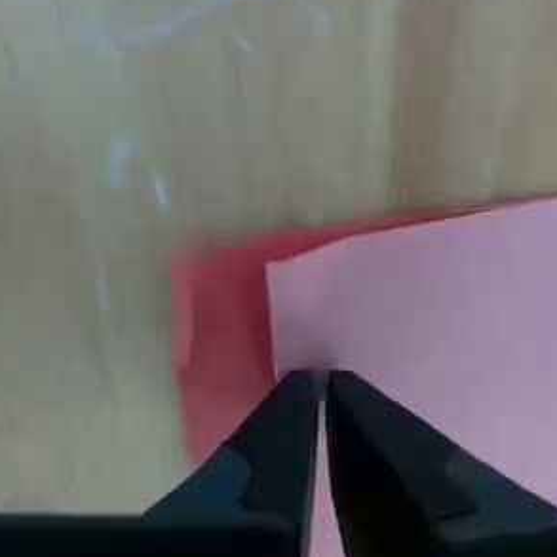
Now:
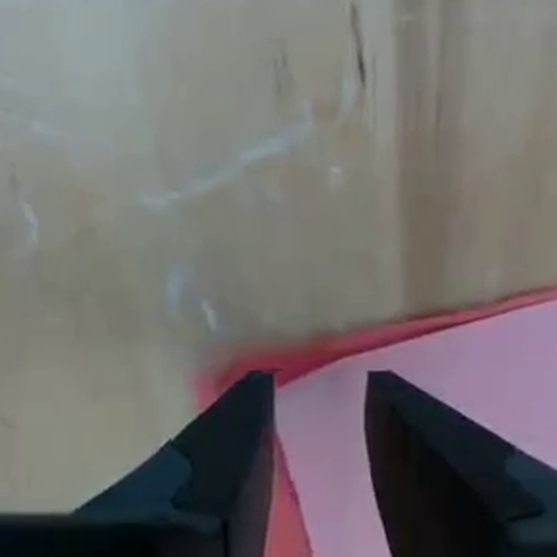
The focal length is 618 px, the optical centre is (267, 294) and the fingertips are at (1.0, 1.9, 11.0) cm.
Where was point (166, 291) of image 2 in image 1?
[109, 161]
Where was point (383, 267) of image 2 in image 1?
[369, 143]
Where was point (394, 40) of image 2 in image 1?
out of view
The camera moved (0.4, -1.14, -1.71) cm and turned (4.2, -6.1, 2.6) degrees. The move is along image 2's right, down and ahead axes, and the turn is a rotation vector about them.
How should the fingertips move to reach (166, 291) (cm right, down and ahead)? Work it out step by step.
Match in image 1: (109, 161)
Lens distortion: small
Without the rotation = (109, 161) rotated by (-4.2, 6.1, -2.6) degrees = (174, 216)
Disparity in y = 216 - 291 = -75 px
Pixels from centre = 216 - 294 = -78 px
Depth = (focal length * move down - pixels from centre * move ahead) / disparity = (618 * (-1.14) - (-78) * (-1.71)) / (-75) = (-704.52 - 133.38) / (-75) = -837.9 / (-75) = 11.2 cm
Right of the camera = (x - centre x) * depth / focal length = (166 - 267) * 11.2 / 618 = -1.8 cm
Down from the camera = (y - centre y) * depth / focal length = (291 - 294) * 11.2 / 618 = -0.1 cm
From the fingertips = (right, down, depth) - fingertips = (-1.8, -0.1, 11.2) - (1.0, 1.9, 11.0) = (-2.8, -2.0, 0.2) cm
Is that point where the fingertips would close? maybe
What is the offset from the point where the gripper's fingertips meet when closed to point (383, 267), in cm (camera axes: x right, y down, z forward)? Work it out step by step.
Match in image 1: (369, 143)
Lens distortion: small
Without the rotation = (369, 143) rotated by (-4.2, 6.1, -2.6) degrees = (430, 181)
Disparity in y = 181 - 267 = -86 px
Pixels from centre = 181 - 294 = -113 px
Depth = (focal length * move down - pixels from centre * move ahead) / disparity = (618 * (-1.14) - (-113) * (-1.71)) / (-86) = (-704.52 - 193.23) / (-86) = -897.75 / (-86) = 10.4 cm
Right of the camera = (x - centre x) * depth / focal length = (383 - 267) * 10.4 / 618 = 2.0 cm
Down from the camera = (y - centre y) * depth / focal length = (267 - 294) * 10.4 / 618 = -0.5 cm
From the fingertips = (right, down, depth) - fingertips = (2.0, -0.5, 10.4) - (1.0, 1.9, 11.0) = (1.0, -2.4, -0.6) cm
Is that point where the fingertips would close? no
